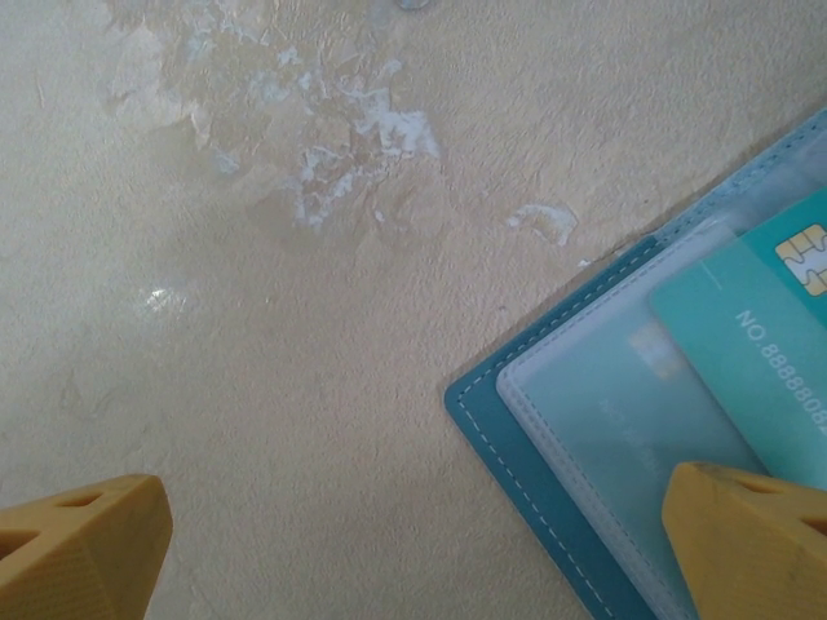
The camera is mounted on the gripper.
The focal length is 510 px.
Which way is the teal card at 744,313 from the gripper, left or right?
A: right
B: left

A

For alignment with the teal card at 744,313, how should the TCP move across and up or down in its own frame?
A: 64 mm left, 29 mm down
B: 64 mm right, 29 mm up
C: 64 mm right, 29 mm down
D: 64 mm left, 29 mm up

B

